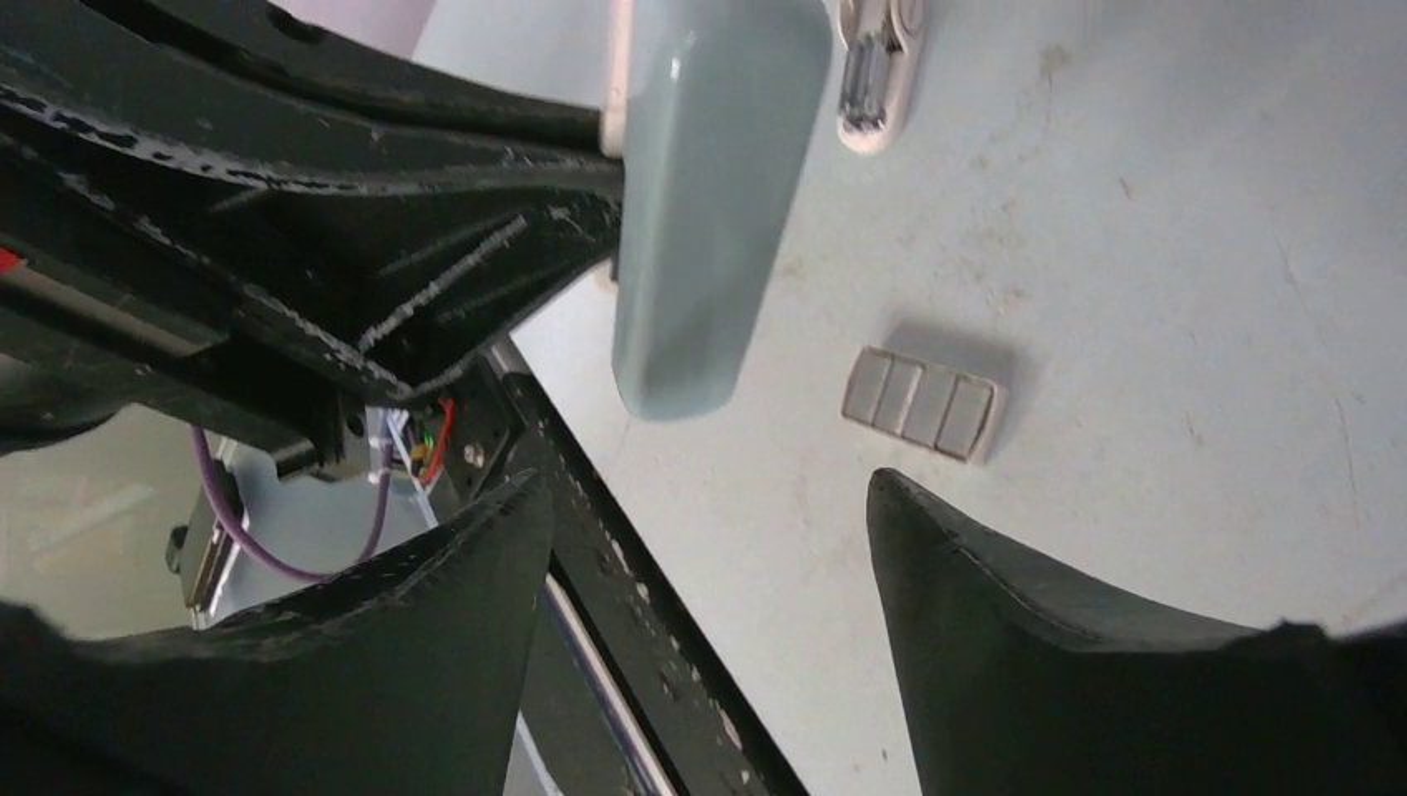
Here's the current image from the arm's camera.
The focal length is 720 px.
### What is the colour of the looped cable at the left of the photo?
Purple

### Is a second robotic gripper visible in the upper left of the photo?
Yes, a second robotic gripper is visible in the upper left.

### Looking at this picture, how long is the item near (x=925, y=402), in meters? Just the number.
0.057

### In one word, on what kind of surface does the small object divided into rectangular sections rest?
Table

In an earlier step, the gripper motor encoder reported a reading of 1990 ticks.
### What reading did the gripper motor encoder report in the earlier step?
The gripper motor encoder reported a reading of 1990 ticks.

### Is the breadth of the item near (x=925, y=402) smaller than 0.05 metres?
Yes

